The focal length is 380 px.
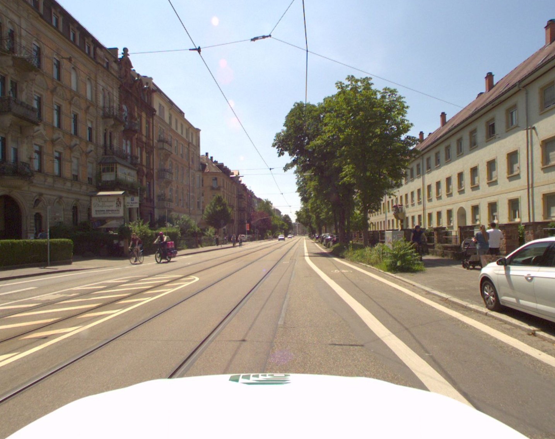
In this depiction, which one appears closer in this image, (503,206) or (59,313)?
(59,313)

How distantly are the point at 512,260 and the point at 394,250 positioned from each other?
7982 mm

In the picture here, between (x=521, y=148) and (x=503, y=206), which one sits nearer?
(x=521, y=148)

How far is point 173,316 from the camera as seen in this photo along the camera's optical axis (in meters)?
6.88

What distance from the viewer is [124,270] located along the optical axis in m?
16.0

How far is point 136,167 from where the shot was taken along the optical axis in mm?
39747

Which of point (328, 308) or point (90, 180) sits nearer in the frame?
point (328, 308)

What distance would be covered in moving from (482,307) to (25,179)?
25.2 meters

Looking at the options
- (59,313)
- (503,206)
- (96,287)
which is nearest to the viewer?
(59,313)

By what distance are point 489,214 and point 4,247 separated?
30.3 meters

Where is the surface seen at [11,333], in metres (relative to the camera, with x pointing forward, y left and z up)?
(5.74, 4.32, -1.82)

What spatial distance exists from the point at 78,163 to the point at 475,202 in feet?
106

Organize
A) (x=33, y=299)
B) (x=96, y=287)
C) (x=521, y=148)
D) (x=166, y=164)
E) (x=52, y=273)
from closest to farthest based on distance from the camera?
(x=33, y=299) → (x=96, y=287) → (x=52, y=273) → (x=521, y=148) → (x=166, y=164)

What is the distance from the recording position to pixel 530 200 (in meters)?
23.5

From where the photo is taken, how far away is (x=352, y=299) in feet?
27.5

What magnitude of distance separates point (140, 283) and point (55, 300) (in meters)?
3.27

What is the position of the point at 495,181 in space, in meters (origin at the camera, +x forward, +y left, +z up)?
(27.72, -15.29, 2.60)

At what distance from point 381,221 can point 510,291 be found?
6282 cm

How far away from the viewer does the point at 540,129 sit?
2265 centimetres

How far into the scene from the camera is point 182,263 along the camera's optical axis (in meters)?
19.9

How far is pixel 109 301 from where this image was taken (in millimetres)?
8563

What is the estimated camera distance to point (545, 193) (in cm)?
2213

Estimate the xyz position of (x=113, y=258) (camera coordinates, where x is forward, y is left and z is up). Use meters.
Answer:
(24.08, 10.92, -2.57)
